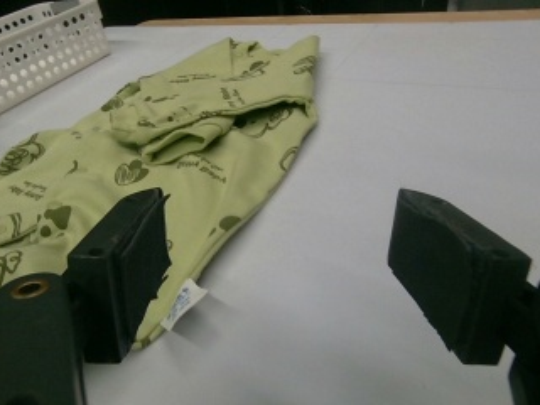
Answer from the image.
### Need depth of the surface at (103, 164) from the camera. Tell me briefly.
The camera is 0.288 metres from the surface at (103, 164).

### Could you estimate how far the surface at (471, 378) is from the camera? Tell me briefly.
Estimated at 0.143 metres.

### closest to cam between the surface at (78, 103) and the surface at (117, 129)? Tell me briefly.
The surface at (117, 129).

### Looking at this photo, what's the depth of the surface at (223, 102)? Tell me briefly.
Somewhere near 0.321 metres.

### In this picture, how far from the camera is the surface at (464, 85)? Tell me briefly.
Estimated at 0.305 metres.

### For this image, determine the depth of the surface at (326, 88). Tell me briefly.
I'd estimate 0.340 metres.

